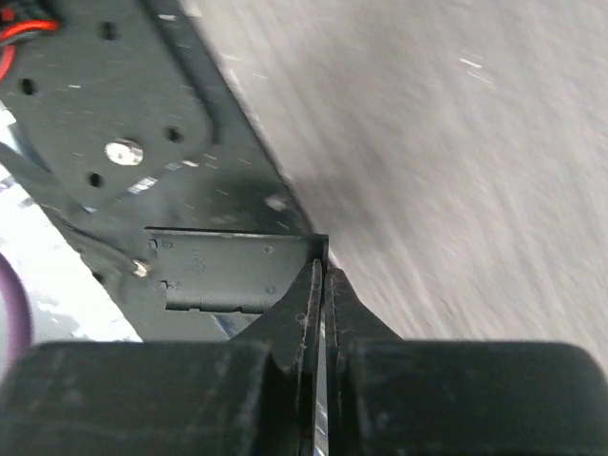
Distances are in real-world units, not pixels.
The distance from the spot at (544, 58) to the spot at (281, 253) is 11.3 cm.
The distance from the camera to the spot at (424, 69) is 14.3 cm.
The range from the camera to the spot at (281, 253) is 14.5 cm.
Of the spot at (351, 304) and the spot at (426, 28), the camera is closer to the spot at (351, 304).
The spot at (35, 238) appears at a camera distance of 19.0 cm.
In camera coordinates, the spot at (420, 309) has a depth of 18.0 cm.
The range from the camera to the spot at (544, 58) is 13.6 cm.
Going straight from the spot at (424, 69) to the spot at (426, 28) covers 1.3 cm.
